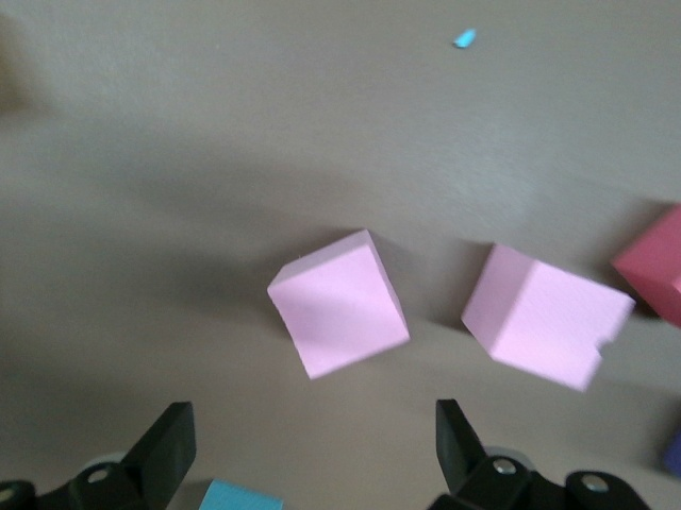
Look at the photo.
Q: How far back from the lens is the spot at (337, 394)?
A: 30.4 cm
Q: Does the gap between the lens and the spot at (418, 58) exceed 50 cm?
A: no
Q: Say which is more distant from the camera: the spot at (167, 55) or the spot at (61, 409).
A: the spot at (61, 409)
Q: From the camera, how far is the spot at (128, 292)?
A: 29.0 cm
Q: What's the depth of the spot at (184, 452) in this frame?
A: 13.9 cm
Q: i need the depth for the spot at (281, 409)
A: 30.7 cm
Q: How far is the spot at (61, 409) away from the spot at (184, 452)?
A: 23.8 cm
Q: Estimate how far the spot at (418, 58) lies from the spot at (128, 292) in the physical scene.
A: 25.2 cm
